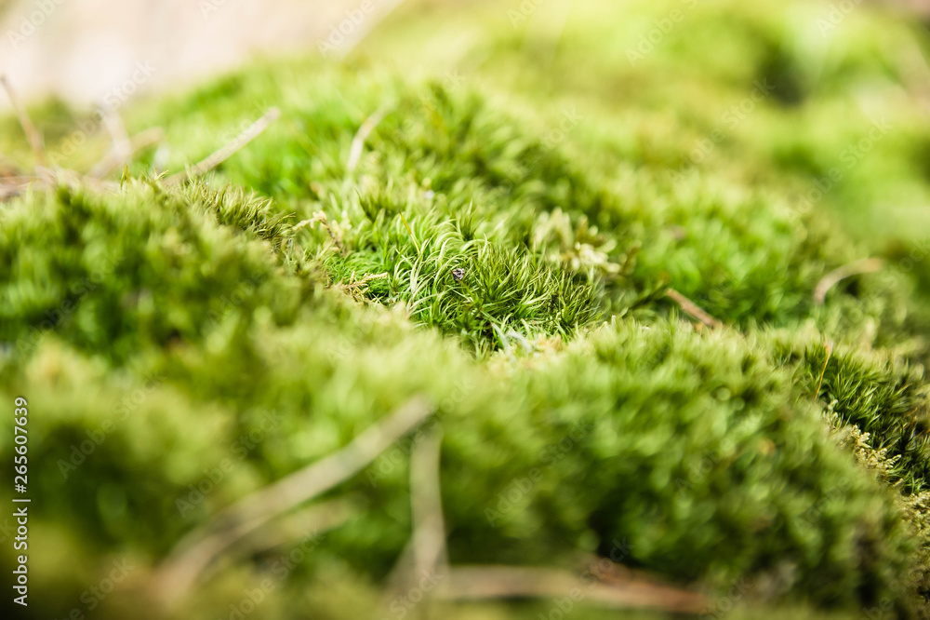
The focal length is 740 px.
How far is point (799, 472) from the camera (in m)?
0.147
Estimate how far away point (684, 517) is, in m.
0.137
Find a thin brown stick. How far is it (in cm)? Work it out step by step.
Position in the image: (280, 499)
Opposite edges: (155, 583), (427, 404)
Span in the image = √((427 − 155)² + (583 − 404)²) = 326 px
Real span ≈ 5.5 cm
Distance from the camera = focal length × real span / span in the image = 740 × 5.5 / 326 = 12.5 cm
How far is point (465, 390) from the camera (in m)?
0.139
